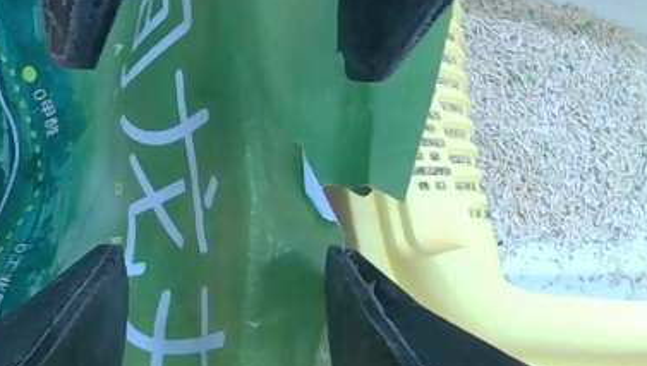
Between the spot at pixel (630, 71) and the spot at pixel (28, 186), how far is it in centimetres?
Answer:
45.1
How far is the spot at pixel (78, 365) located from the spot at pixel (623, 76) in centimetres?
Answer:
50.2
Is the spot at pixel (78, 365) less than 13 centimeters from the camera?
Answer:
Yes.
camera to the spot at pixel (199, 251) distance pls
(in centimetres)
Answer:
15.4
